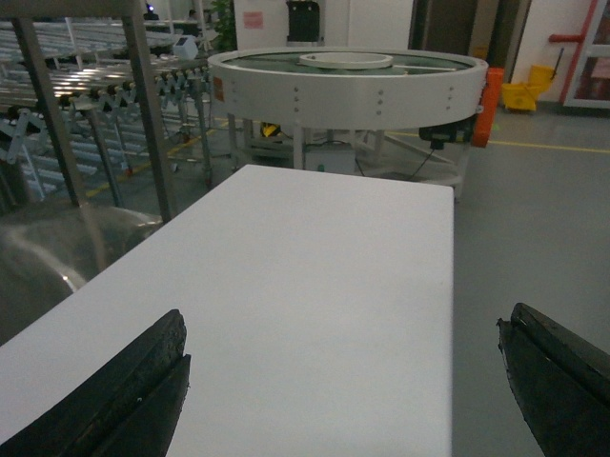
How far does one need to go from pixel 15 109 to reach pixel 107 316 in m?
1.349

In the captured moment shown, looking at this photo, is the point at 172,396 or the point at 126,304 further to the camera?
the point at 126,304

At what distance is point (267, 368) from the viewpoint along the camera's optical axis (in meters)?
0.406

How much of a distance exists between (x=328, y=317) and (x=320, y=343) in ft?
0.147

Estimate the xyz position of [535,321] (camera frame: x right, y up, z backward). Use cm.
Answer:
(5.3, -2.0, -9.1)

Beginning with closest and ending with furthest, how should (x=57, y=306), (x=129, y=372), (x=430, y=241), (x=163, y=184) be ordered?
(x=129, y=372) → (x=57, y=306) → (x=430, y=241) → (x=163, y=184)

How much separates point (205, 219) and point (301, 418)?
44.9 centimetres

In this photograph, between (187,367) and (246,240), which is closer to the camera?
(187,367)

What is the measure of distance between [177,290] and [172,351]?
0.463 meters

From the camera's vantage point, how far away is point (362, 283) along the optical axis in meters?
0.538

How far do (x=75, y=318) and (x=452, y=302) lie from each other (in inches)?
18.69

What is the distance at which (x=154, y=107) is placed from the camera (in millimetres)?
1079

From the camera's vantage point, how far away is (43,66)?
111.6 centimetres

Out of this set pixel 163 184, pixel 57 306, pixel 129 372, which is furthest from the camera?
pixel 163 184

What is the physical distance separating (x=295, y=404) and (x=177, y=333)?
0.308 meters

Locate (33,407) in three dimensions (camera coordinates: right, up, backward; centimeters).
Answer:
(-26.7, -16.4, -36.5)

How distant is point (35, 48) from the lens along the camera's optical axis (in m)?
1.112

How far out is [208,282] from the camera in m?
0.540

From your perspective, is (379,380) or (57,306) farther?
(57,306)

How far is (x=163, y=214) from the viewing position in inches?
49.32

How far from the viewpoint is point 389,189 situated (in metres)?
0.807

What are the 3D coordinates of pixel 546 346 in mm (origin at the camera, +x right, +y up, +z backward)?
(52, -24, -84)

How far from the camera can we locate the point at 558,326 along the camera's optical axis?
0.093 metres
